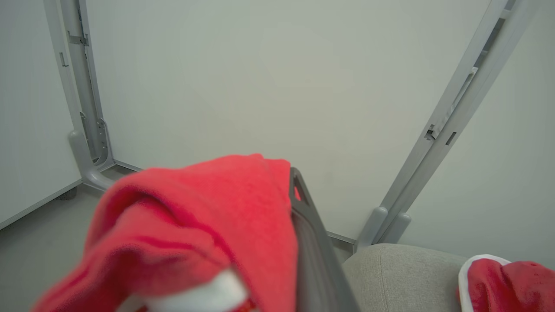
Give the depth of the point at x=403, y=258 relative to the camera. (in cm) 34.8 centimetres
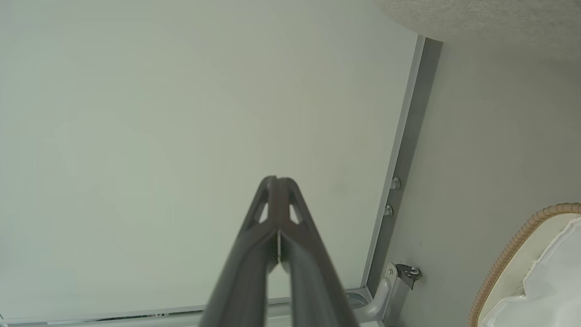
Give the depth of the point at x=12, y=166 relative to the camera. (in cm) 61.8 centimetres
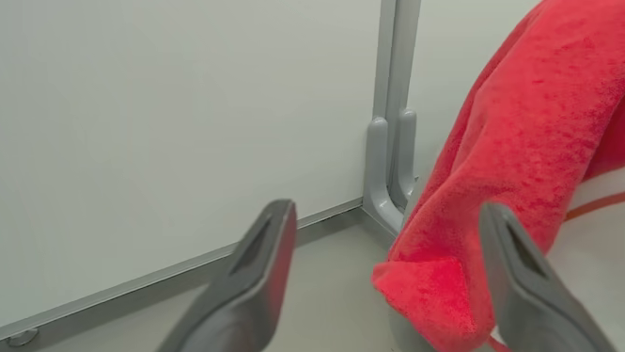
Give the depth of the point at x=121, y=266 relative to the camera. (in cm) 66.4 centimetres
